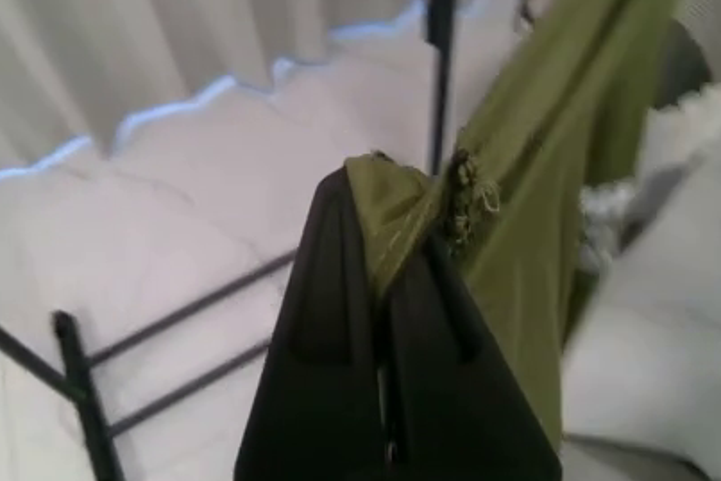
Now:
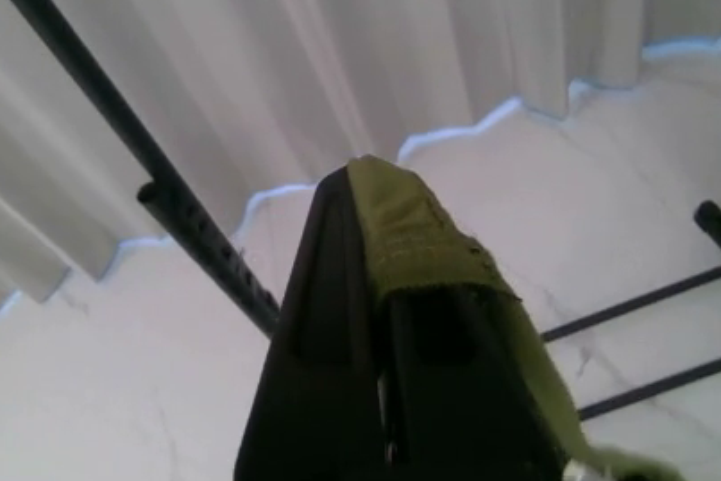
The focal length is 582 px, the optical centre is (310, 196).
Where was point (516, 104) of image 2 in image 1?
[230, 81]
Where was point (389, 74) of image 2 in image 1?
[95, 49]
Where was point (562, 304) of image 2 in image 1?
[263, 250]
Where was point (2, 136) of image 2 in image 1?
out of view
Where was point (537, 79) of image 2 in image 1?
[243, 56]
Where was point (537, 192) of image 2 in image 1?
[247, 158]
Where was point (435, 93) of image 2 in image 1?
[149, 71]
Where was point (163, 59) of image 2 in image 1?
out of view
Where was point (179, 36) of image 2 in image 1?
out of view
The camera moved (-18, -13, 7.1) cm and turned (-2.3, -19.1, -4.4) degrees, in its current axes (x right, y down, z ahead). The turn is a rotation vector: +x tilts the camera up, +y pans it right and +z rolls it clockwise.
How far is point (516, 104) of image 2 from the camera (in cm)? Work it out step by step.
Same point in image 1: (230, 81)
Lens distortion: small
Without the rotation = (230, 81) rotated by (2.3, 19.1, 4.4) degrees = (436, 56)
Parallax in x = 436 - 516 = -80 px
Pixels from centre = 436 - 310 = 126 px
Depth = (focal length × move right - pixels from centre × move ahead) / parallax = (582 × (-18) - 126 × 7.1) / (-80) = (-10476 - 894.6) / (-80) = -11370.6 / (-80) = 142.1 cm
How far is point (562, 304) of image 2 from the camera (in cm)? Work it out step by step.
Same point in image 1: (263, 250)
Lens distortion: small
Without the rotation = (263, 250) rotated by (2.3, 19.1, 4.4) degrees = (457, 231)
Parallax in x = 457 - 562 = -105 px
Pixels from centre = 457 - 310 = 147 px
Depth = (focal length × move right - pixels from centre × move ahead) / parallax = (582 × (-18) - 147 × 7.1) / (-105) = (-10476 - 1043.7) / (-105) = -11519.7 / (-105) = 109.7 cm
